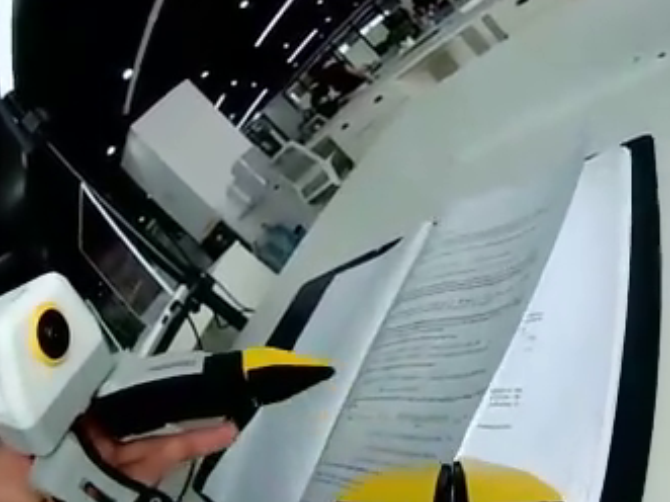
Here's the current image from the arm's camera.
Straight-line distance, point (490, 164) to point (656, 39) in metres?

0.232 metres

What is the depth value of point (616, 221) in metres?

0.192 metres

Of the two, point (278, 179) and point (490, 164), which is closest to the camera?

point (490, 164)

Compare point (130, 264) with point (656, 39): which one is closer to the camera?

point (656, 39)

is the camera less than 0.67 metres away from point (521, 132)
True or false?

true

Give me the range from the camera to point (256, 375). I need it in metres.

0.212 metres

